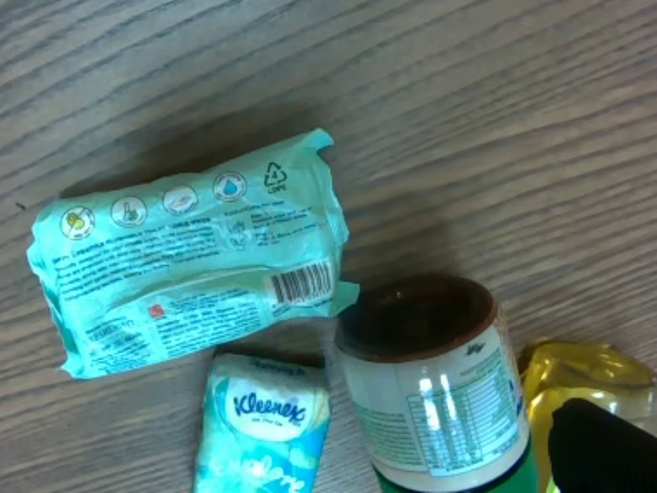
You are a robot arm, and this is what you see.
left or right from the jaws to the green-lidded jar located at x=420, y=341: right
the green-lidded jar forward offset from fingertips along the approach axis: 9.4 centimetres
fingertips → the teal packet located at x=187, y=258: 12.9 centimetres
the teal wipes pack located at x=267, y=405 axial distance ahead of gripper: 10.7 centimetres
sideways alignment to the teal wipes pack located at x=267, y=405: left: 0.8 centimetres
